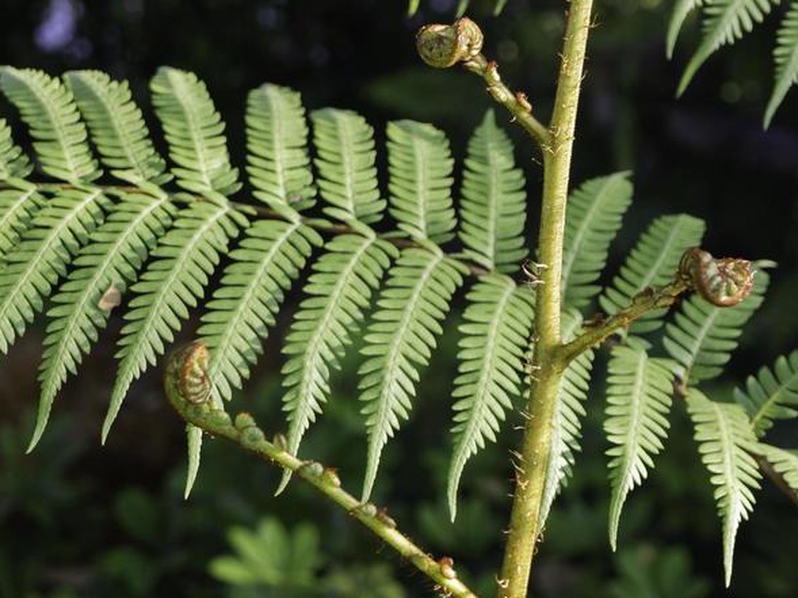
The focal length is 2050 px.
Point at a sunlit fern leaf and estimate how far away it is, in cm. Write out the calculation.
Location: (96, 290)
Edges: (29, 448), (148, 198)
Span in the image = √((148 − 29)² + (448 − 198)²) = 277 px
Actual span ≈ 11.1 cm
Distance = focal length × actual span ÷ span in the image = 2050 × 11.1 ÷ 277 = 82.1 cm
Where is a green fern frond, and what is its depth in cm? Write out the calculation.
Location: (488, 369)
Edges: (453, 518), (510, 280)
Span in the image = √((510 − 453)² + (518 − 280)²) = 245 px
Actual span ≈ 9.6 cm
Distance = focal length × actual span ÷ span in the image = 2050 × 9.6 ÷ 245 = 80.3 cm
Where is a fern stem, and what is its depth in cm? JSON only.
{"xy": [329, 490], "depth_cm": 70.5}
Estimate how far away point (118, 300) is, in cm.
82.6
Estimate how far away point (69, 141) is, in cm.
85.9
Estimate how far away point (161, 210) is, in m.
0.85
